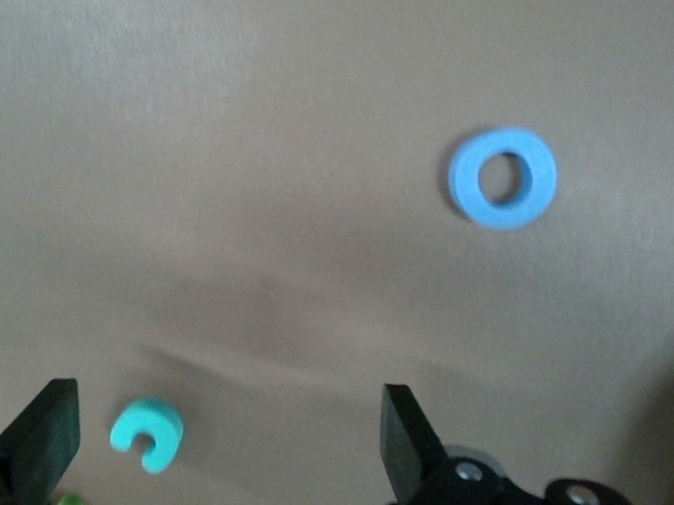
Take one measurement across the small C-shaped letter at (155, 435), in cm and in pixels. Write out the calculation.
Actual size ~ 2.5 cm
Endpoints: (121, 412), (177, 451)
Size in the image = sqrt((177 - 121)**2 + (451 - 412)**2) = 68 px
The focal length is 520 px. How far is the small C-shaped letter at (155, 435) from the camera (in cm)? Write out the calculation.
Depth = focal length * actual size / size in the image = 520 * 2.5 / 68 = 19.1 cm
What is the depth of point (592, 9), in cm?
16.5
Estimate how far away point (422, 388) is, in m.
0.186
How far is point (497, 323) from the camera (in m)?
0.181
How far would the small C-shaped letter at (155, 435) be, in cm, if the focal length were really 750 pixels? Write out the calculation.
Depth = focal length * actual size / size in the image = 750 * 2.5 / 68 = 27.6 cm
